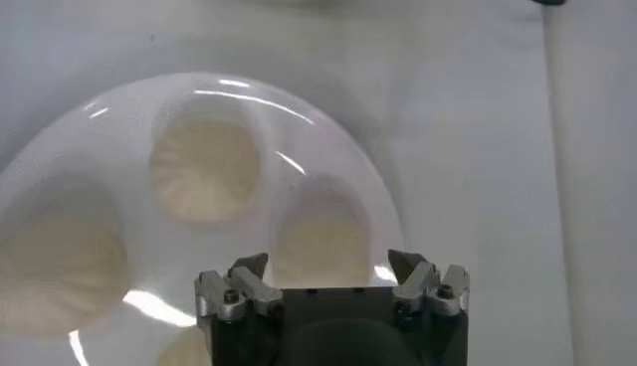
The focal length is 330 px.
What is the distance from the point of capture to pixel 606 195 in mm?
339

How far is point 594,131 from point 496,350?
9.86 inches

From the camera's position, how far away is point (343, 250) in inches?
11.01

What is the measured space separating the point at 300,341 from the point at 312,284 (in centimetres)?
14.5

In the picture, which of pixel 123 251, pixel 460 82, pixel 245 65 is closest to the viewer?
pixel 123 251

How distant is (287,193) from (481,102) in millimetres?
214

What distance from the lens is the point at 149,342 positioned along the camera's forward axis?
0.827 feet

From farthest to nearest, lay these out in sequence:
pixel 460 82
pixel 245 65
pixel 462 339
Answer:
pixel 460 82
pixel 245 65
pixel 462 339

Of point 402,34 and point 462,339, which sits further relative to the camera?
point 402,34

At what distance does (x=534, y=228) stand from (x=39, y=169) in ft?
1.40

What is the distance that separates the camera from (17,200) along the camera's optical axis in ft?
0.75

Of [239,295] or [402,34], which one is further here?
[402,34]

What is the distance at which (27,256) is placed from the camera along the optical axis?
233 millimetres

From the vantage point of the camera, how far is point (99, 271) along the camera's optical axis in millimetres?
249

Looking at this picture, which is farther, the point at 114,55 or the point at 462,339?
the point at 114,55

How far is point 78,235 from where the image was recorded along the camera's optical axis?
24.6 cm

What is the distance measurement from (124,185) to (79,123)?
0.05 metres

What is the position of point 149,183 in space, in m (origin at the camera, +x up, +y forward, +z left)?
(0.004, 0.260, 0.136)

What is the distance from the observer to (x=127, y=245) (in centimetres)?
25.5

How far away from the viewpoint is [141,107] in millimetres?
249

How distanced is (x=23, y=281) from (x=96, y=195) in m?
0.07

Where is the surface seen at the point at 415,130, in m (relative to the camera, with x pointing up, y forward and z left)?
(0.055, 0.310, -0.089)

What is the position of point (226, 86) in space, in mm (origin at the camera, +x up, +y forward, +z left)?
(81, 258, 75)
